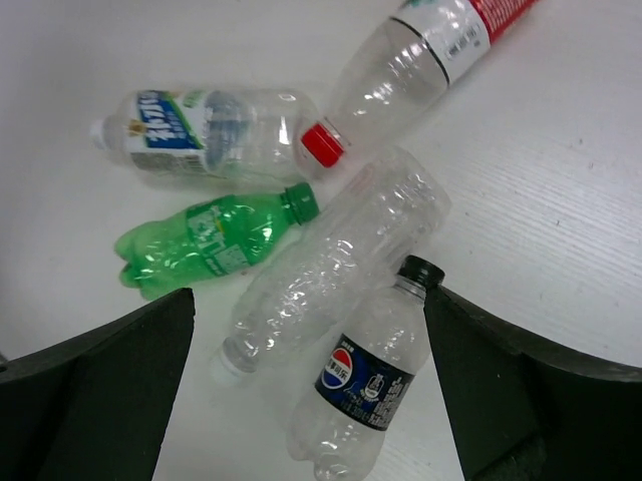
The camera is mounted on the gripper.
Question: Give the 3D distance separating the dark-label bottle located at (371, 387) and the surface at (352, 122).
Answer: 7.7 in

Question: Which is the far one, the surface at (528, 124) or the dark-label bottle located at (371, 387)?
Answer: The surface at (528, 124)

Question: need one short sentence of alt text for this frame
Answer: Five plastic bottles lie on a pale surface in front of a black gripper.

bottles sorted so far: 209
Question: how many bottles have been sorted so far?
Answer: 209 bottles

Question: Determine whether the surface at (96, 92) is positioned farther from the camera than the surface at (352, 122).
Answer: Yes

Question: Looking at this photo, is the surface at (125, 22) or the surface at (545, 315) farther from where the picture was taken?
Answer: The surface at (125, 22)

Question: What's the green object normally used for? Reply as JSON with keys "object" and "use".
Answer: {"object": "green plastic bottle", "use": "holding a drink"}

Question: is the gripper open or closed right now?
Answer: open

